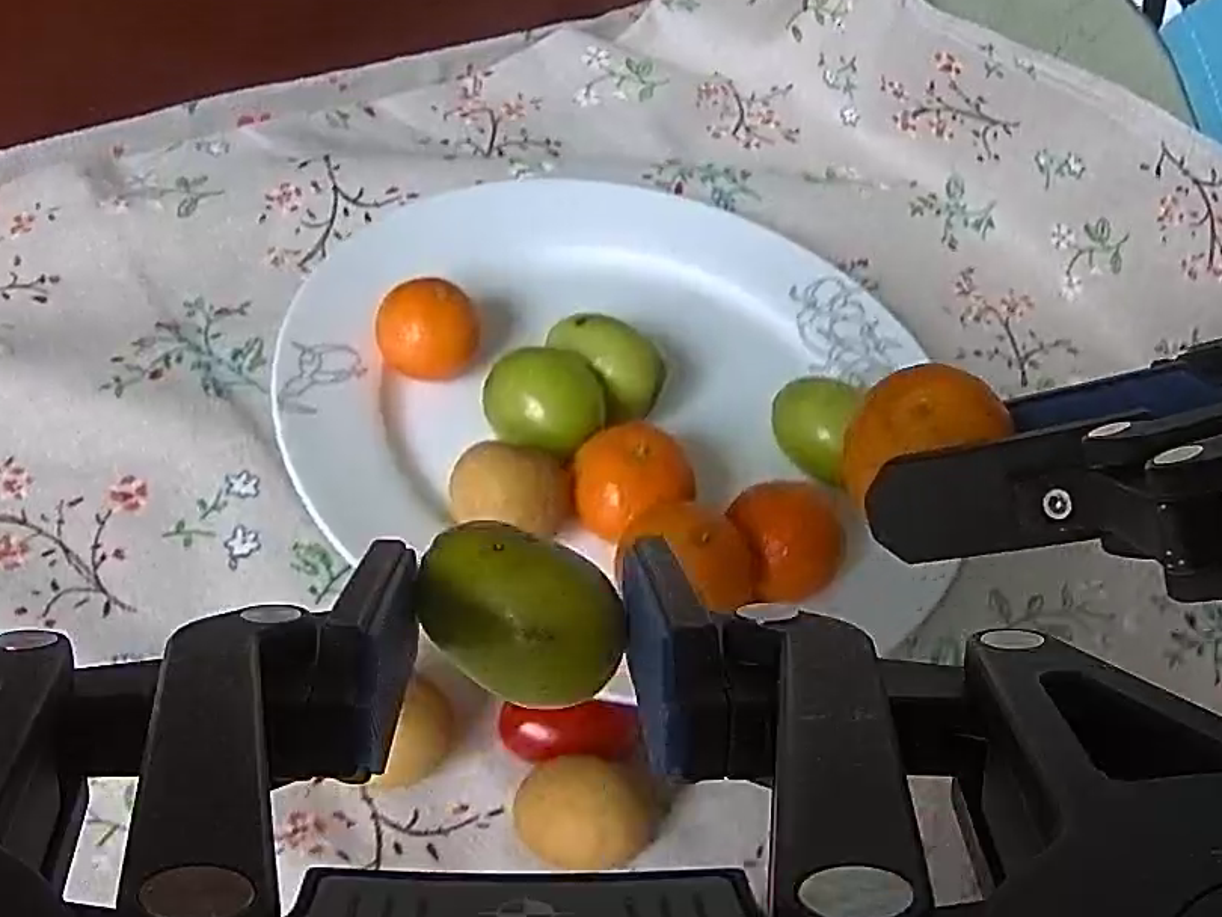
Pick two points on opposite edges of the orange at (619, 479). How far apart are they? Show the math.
True span ≈ 3.0 cm
Opposite edges: (575, 503), (680, 446)
Apparent span = sqrt((680 - 575)^2 + (503 - 446)^2) = 119 px
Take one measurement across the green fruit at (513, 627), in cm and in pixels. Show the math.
True span ≈ 2.3 cm
Opposite edges: (490, 692), (546, 540)
Apparent span = sqrt((546 - 490)^2 + (692 - 540)^2) = 162 px
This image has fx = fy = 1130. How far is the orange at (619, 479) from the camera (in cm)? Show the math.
Depth = focal length * true span / apparent span = 1130 * 3.0 / 119 = 28.5 cm
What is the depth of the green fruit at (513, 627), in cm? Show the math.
Depth = focal length * true span / apparent span = 1130 * 2.3 / 162 = 16.0 cm
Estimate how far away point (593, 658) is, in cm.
14.8
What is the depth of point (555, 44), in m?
0.474
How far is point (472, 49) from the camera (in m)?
0.461
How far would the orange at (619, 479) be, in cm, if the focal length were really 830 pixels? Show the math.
Depth = focal length * true span / apparent span = 830 * 3.0 / 119 = 20.9 cm
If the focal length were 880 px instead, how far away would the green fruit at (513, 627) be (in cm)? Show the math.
Depth = focal length * true span / apparent span = 880 * 2.3 / 162 = 12.5 cm
